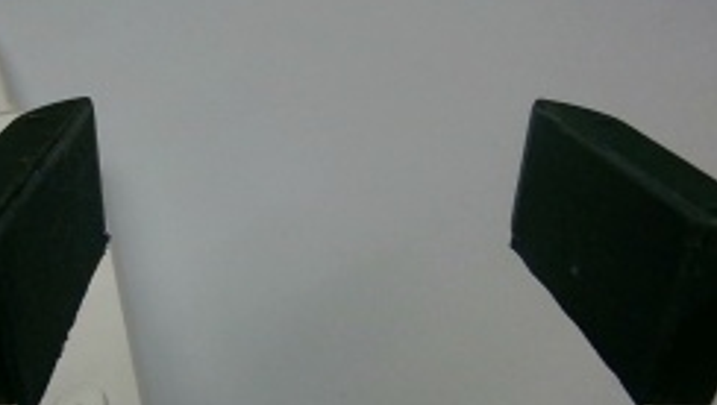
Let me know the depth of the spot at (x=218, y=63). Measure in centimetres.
32.4 centimetres
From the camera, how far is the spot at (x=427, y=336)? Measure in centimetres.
24.0 centimetres
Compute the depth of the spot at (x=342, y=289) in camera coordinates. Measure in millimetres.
247 millimetres
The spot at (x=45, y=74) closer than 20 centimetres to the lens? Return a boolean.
False
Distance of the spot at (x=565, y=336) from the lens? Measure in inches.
9.8 inches
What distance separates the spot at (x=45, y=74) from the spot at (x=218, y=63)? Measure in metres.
0.089 metres
